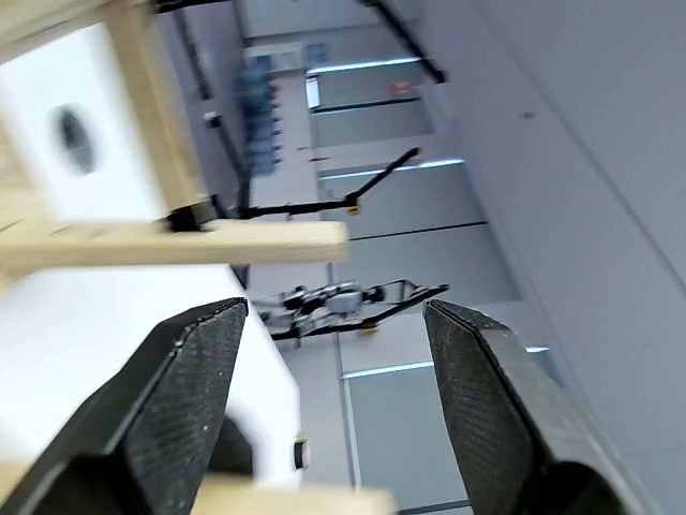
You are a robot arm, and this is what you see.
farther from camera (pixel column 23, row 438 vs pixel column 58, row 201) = pixel column 58, row 201
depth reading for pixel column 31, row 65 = 0.248 metres
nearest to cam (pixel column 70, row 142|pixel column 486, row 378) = pixel column 486, row 378
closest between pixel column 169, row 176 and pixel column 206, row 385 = pixel column 206, row 385
